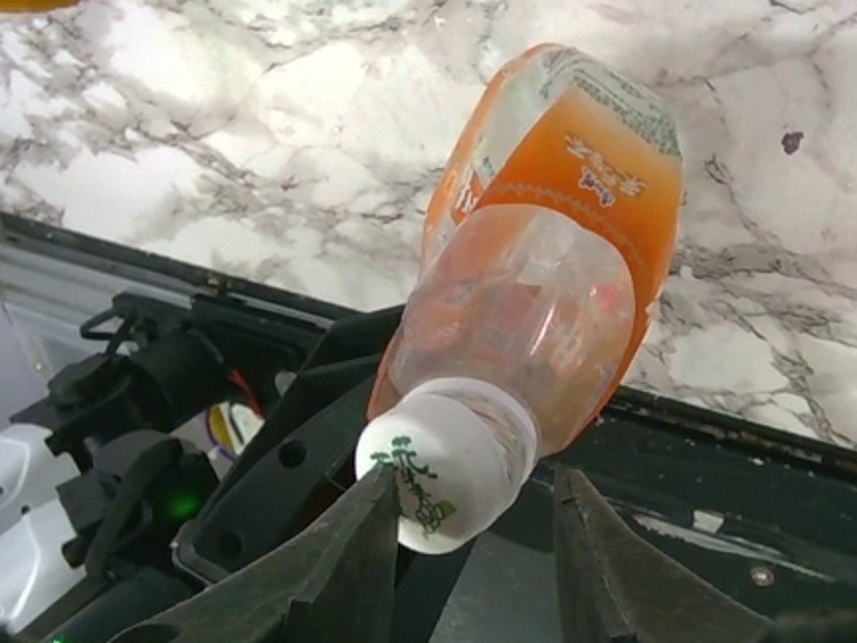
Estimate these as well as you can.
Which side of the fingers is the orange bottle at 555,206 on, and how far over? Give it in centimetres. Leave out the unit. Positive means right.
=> 1.6
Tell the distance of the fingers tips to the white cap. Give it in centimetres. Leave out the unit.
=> 0.7
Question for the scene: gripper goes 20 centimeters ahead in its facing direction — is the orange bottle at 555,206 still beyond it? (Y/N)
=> N
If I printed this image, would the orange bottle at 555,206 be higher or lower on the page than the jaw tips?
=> higher
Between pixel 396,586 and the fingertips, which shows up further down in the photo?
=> pixel 396,586
